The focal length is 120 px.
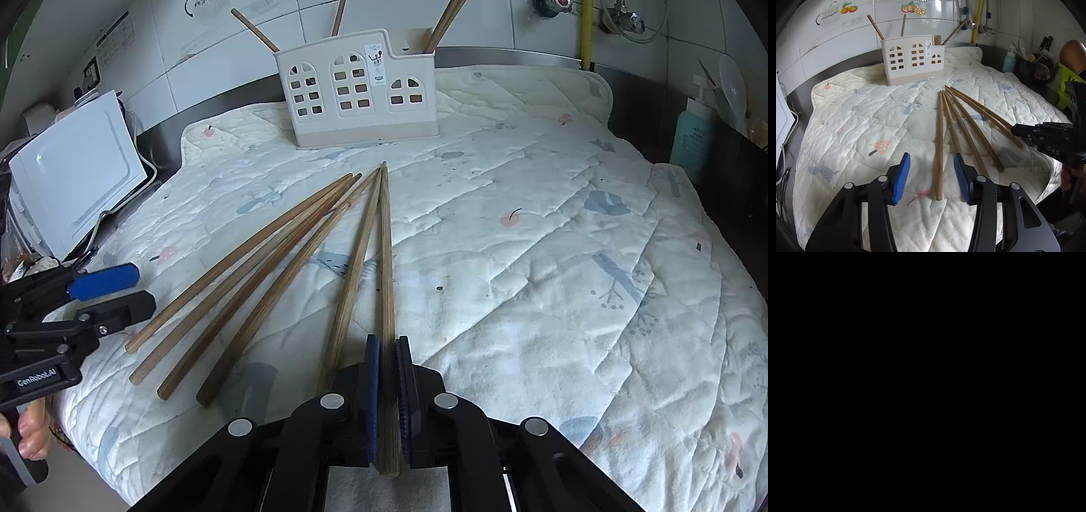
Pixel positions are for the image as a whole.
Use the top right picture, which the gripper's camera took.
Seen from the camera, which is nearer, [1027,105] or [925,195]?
[925,195]

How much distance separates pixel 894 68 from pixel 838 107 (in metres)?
0.199

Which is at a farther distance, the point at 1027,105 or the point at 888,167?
the point at 1027,105

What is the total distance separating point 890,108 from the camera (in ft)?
0.786

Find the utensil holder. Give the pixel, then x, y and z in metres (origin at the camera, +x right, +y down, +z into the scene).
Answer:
(913, 60), at (-0.053, -0.186, 0.303)

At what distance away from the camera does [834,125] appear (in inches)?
8.02

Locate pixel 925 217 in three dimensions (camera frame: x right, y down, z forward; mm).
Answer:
(-8, 96, 97)

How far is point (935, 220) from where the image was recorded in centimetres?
9.5

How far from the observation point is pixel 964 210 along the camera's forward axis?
0.101 meters

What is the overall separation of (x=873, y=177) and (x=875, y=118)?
125mm

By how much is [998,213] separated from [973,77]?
0.398m

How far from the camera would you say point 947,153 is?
0.521ft

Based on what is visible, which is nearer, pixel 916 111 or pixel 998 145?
pixel 998 145

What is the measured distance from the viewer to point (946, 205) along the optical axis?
0.351 ft

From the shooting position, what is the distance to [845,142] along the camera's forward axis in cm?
17.1

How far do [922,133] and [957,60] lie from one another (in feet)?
1.444

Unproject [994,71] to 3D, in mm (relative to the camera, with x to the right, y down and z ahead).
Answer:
(281, -246, 449)

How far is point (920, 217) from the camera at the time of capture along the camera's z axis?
9.7 cm
